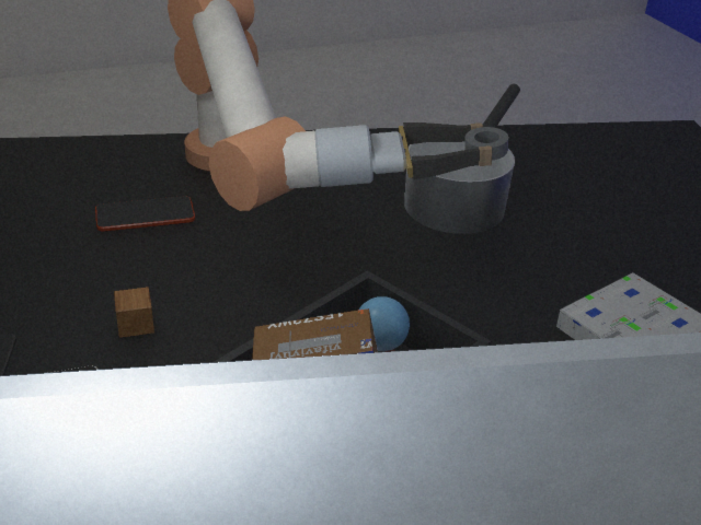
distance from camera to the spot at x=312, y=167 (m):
1.11
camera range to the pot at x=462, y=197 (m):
1.35
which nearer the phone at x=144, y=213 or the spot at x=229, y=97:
spot at x=229, y=97
